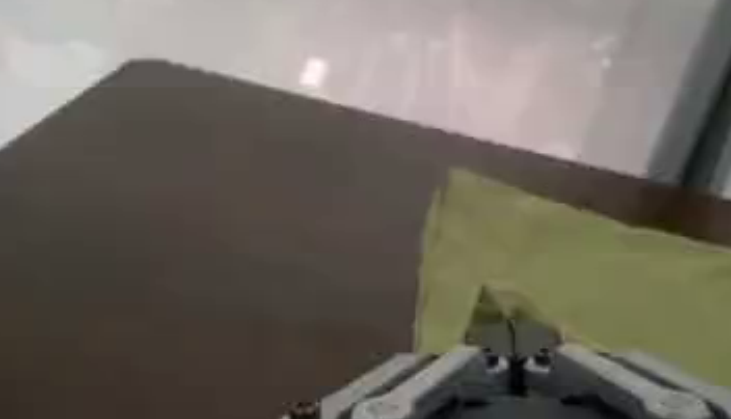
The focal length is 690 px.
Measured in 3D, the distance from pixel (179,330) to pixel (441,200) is 8 inches.
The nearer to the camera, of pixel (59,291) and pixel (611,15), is pixel (59,291).
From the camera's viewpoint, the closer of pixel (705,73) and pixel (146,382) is pixel (146,382).
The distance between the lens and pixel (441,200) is 18 inches.
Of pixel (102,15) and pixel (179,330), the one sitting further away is pixel (102,15).
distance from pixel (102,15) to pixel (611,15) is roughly 20 inches
